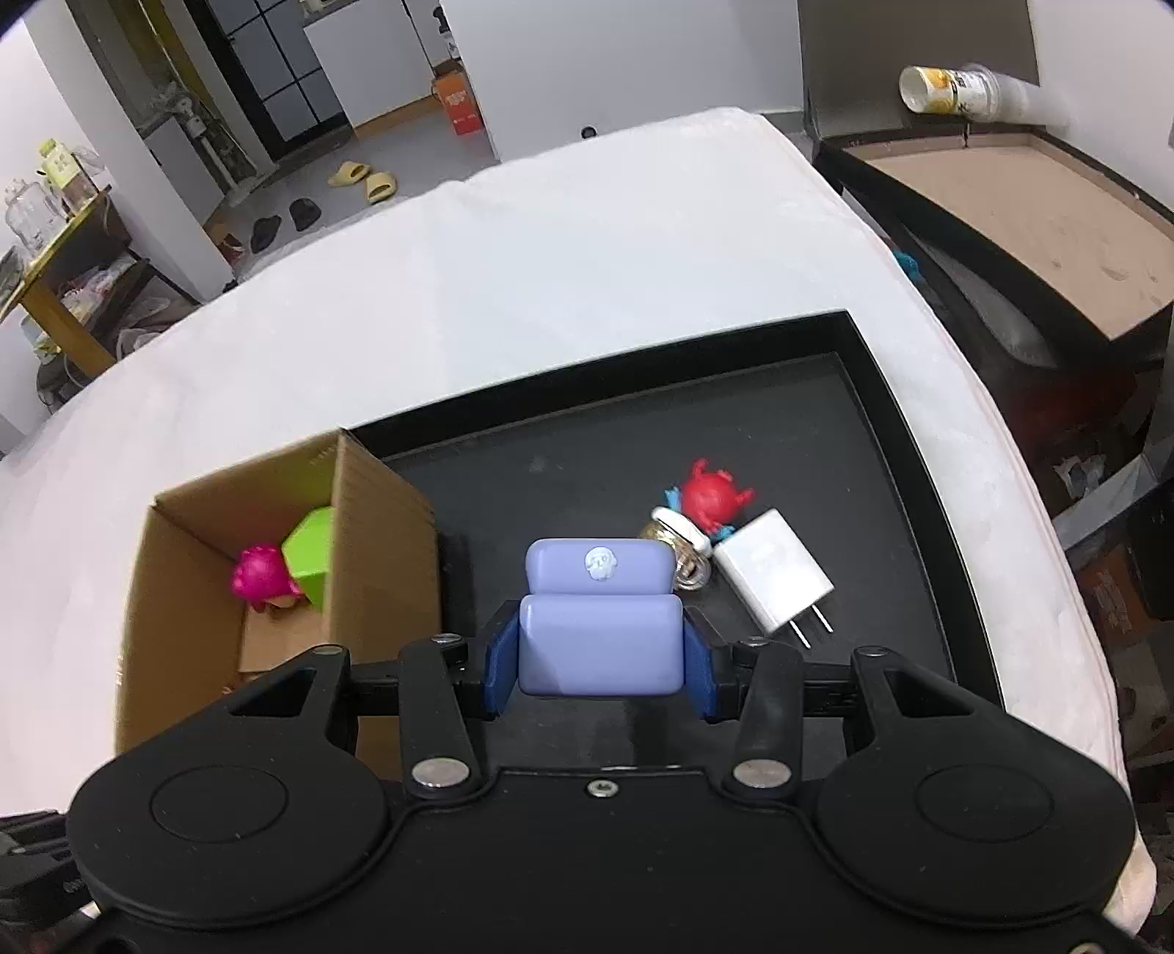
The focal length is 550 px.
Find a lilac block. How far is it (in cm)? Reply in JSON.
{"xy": [580, 643], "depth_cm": 11.5}
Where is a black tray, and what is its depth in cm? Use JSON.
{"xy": [569, 452], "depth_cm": 28.8}
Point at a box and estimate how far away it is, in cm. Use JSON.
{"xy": [454, 91], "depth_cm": 150.3}
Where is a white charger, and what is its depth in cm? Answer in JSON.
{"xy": [764, 561], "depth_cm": 21.9}
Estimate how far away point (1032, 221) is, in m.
0.342
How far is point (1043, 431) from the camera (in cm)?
41.5
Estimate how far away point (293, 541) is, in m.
0.228
